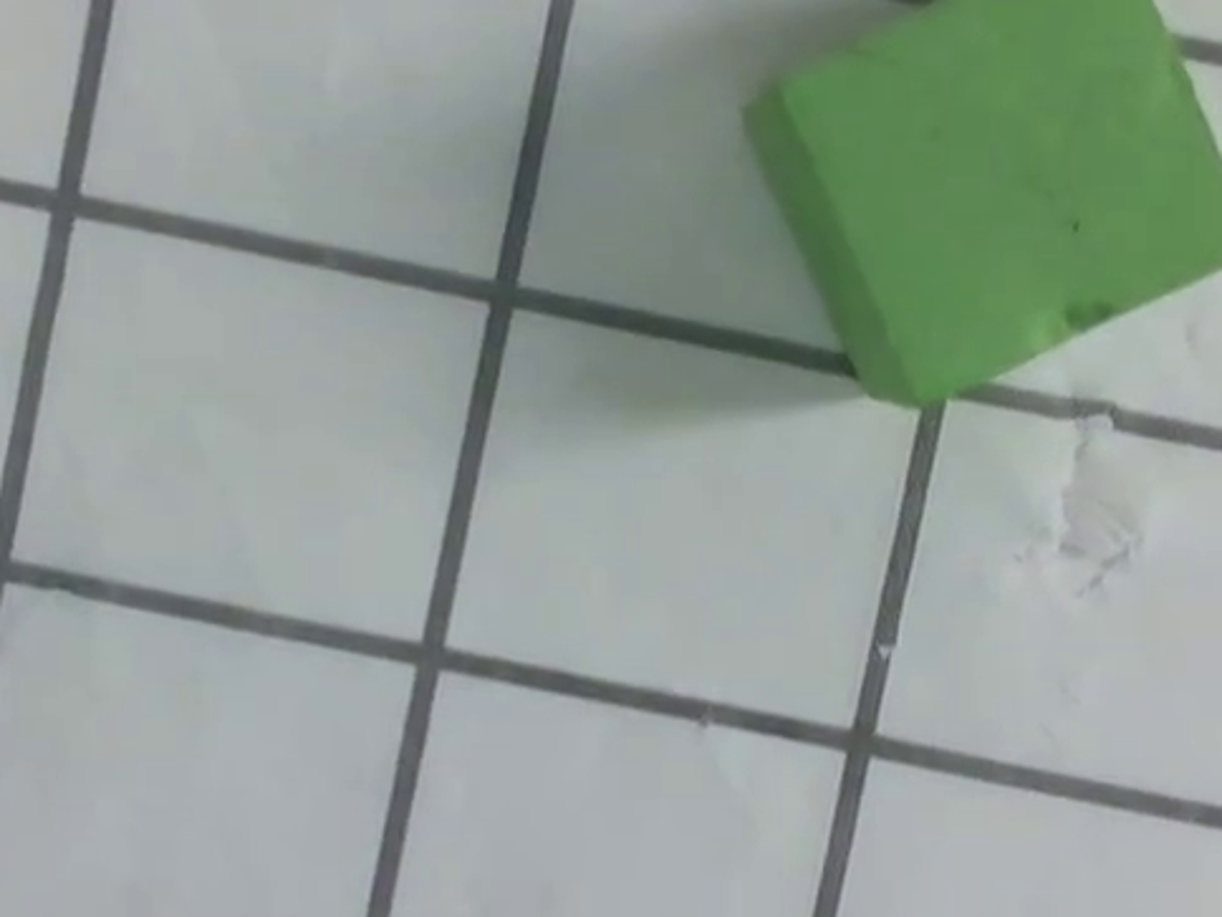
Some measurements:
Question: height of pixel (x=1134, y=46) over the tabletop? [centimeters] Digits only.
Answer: 3.6

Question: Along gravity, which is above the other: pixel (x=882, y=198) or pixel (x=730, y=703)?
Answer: pixel (x=882, y=198)

